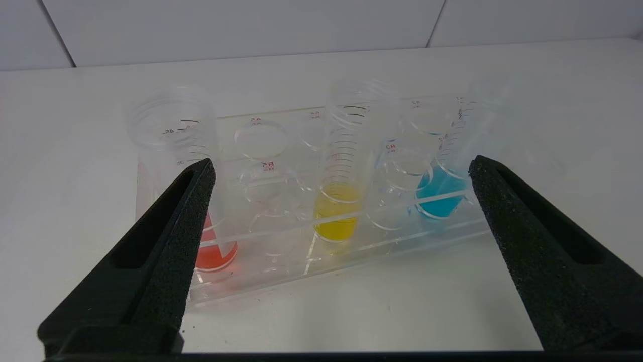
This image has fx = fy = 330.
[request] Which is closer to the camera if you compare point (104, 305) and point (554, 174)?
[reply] point (104, 305)
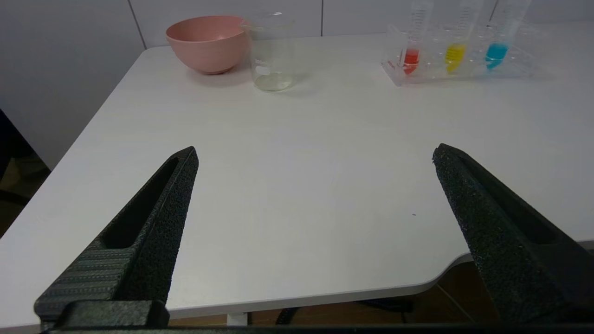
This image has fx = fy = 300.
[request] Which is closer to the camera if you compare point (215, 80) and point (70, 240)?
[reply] point (70, 240)
